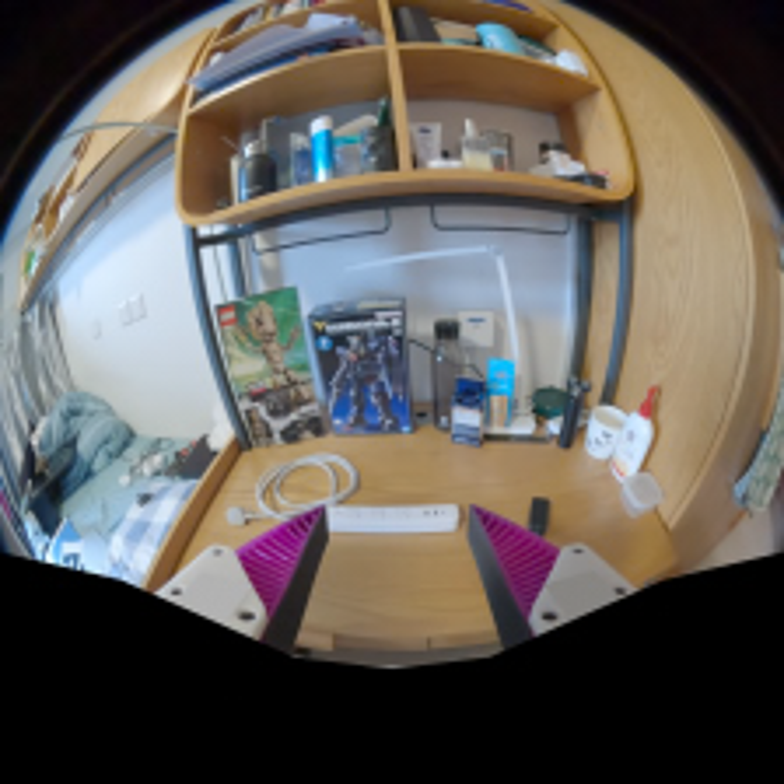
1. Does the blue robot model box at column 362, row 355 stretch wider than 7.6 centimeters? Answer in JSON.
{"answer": true}
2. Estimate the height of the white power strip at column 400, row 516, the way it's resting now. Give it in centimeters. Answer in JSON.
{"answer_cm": 2.8}
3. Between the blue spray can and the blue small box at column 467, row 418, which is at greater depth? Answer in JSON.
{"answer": "blue small box"}
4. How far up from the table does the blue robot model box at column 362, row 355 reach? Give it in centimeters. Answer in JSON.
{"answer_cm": 30.7}
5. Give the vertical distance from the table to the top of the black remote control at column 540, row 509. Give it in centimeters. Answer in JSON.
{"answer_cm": 4.3}
